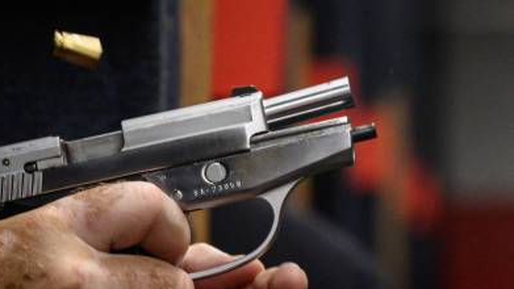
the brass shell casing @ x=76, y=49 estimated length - 2 cm.
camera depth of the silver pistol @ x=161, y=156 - 60 cm.
